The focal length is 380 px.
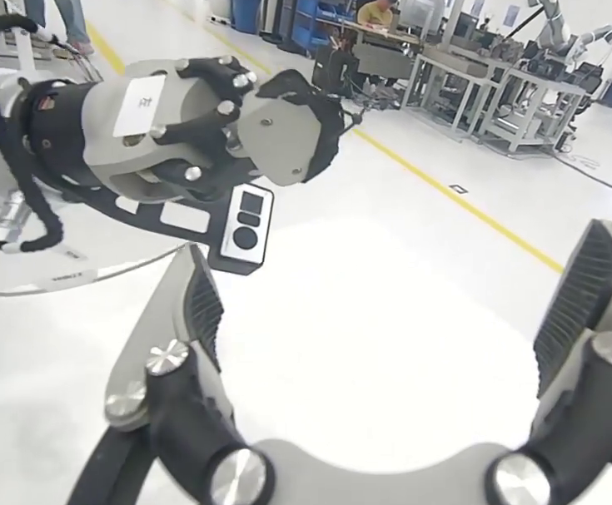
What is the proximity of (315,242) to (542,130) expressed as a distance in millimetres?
4287

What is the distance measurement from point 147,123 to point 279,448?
0.576ft

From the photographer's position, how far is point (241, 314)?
0.472 meters

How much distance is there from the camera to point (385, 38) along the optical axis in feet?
12.070

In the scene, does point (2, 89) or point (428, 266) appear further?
point (428, 266)

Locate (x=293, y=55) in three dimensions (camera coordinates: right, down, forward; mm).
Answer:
(-127, -2503, 4598)

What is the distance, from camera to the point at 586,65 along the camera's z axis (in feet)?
11.190

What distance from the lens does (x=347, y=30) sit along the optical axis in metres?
3.697

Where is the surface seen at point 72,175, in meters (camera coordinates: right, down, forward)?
(-0.118, -0.043, 0.222)

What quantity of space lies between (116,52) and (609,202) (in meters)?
4.500

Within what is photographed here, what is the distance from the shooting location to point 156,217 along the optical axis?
0.922 feet

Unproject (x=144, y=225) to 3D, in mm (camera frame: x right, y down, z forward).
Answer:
(-104, -20, 278)

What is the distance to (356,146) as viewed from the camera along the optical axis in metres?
2.795

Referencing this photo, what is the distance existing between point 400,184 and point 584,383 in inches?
97.67

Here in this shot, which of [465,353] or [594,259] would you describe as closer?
[594,259]

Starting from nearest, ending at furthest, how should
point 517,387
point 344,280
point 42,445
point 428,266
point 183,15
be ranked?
1. point 42,445
2. point 517,387
3. point 344,280
4. point 428,266
5. point 183,15

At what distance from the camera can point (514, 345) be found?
495 mm

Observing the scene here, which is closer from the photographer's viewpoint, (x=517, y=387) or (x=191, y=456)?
(x=191, y=456)

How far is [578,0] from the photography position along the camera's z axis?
168.04 inches

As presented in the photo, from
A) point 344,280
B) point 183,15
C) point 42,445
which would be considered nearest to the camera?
point 42,445

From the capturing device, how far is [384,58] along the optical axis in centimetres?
369.6

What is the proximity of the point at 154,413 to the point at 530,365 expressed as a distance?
53.0cm

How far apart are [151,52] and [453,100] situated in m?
2.968
